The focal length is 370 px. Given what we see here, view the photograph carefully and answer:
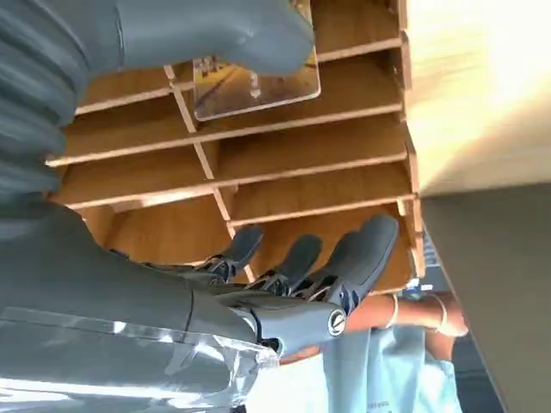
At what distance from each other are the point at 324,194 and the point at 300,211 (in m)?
0.016

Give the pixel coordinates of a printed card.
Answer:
[258, 86]

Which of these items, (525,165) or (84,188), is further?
(525,165)

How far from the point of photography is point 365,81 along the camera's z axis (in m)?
0.185

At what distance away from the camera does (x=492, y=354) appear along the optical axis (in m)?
0.190

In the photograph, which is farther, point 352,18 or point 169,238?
point 169,238

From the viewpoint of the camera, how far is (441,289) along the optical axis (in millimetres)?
546

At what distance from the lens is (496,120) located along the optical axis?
0.942 ft

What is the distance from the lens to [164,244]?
24.8 centimetres

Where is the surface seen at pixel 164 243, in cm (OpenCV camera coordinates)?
(-7.1, 2.4, 24.8)

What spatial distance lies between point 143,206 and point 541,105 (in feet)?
1.026

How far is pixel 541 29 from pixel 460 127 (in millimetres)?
86

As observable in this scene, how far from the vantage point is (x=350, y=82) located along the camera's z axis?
7.34 inches

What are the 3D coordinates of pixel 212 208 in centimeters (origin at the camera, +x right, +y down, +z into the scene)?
(-4.2, 0.1, 25.5)

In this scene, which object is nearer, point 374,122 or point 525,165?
point 374,122

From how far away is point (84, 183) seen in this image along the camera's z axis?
0.226 m

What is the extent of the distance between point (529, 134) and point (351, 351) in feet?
1.359

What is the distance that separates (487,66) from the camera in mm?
250

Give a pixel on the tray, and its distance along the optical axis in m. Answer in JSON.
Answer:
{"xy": [306, 184], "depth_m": 0.208}
